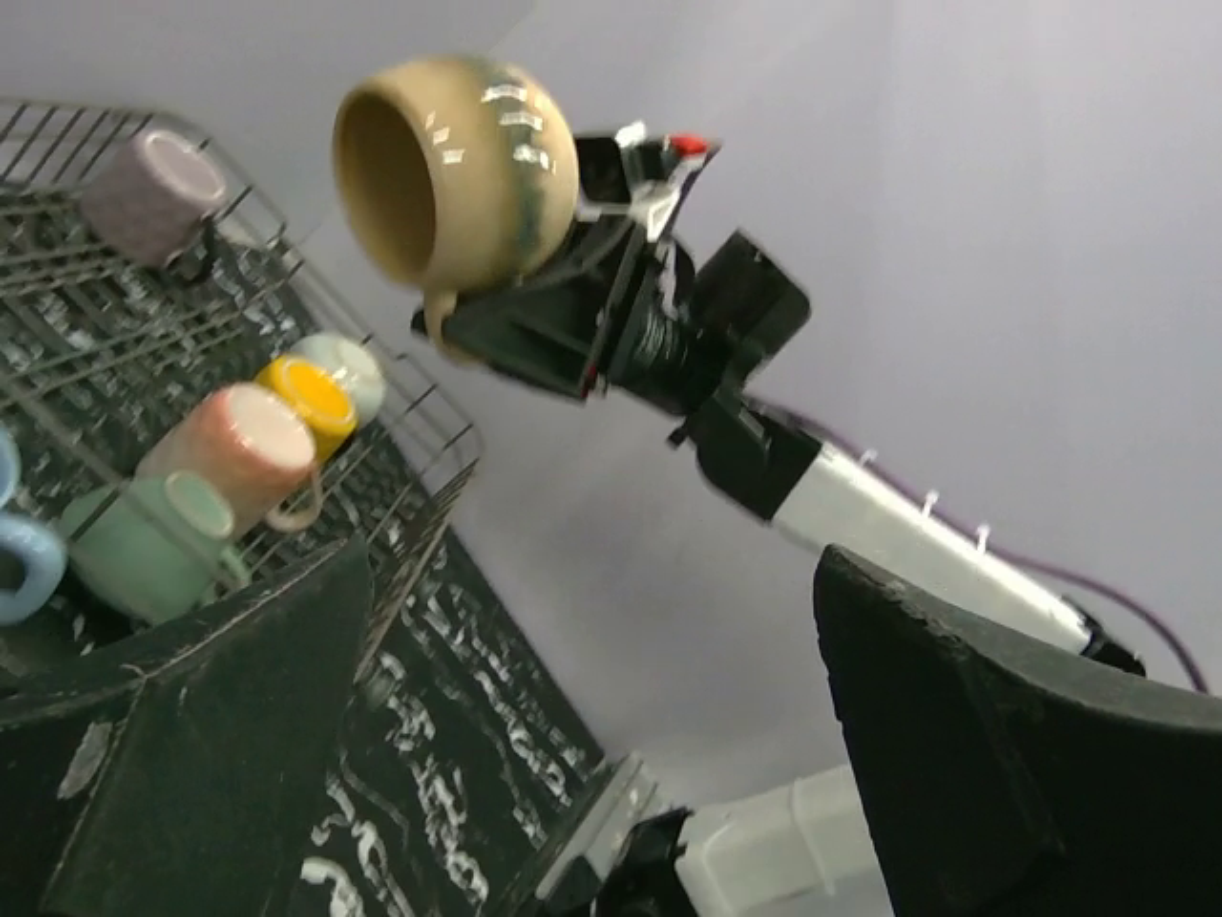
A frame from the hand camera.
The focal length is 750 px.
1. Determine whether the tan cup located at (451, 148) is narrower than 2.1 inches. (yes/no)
no
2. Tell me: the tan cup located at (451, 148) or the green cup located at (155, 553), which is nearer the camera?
the tan cup
